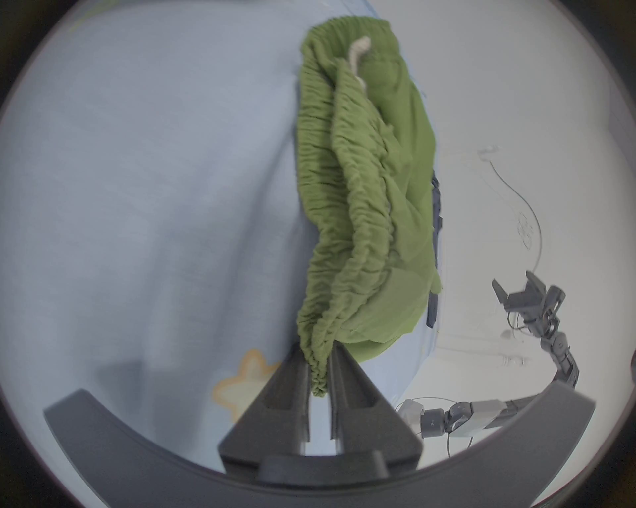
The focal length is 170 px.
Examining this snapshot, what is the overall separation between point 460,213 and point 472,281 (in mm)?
441

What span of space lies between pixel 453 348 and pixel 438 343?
90 mm

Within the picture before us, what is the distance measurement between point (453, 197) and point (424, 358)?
1.008 metres

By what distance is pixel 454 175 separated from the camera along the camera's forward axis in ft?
3.169

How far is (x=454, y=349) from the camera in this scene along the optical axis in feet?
2.240

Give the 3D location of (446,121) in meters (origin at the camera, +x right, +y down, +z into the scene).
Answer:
(1.200, -1.239, 1.103)

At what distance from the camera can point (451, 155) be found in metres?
1.013

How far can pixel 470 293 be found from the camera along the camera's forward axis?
0.725 metres

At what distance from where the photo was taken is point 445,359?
0.669 meters

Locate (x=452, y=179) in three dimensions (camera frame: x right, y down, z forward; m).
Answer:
(0.958, -0.537, 0.969)

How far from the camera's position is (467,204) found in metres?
0.856

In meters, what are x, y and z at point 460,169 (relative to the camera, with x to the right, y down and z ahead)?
(1.036, -0.620, 0.944)

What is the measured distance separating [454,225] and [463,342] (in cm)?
68.7

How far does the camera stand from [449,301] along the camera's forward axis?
31.18 inches

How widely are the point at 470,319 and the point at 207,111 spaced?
113.4 centimetres

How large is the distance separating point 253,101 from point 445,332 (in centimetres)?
111.3

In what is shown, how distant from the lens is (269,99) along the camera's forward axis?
0.066 m

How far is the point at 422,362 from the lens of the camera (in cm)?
52.8
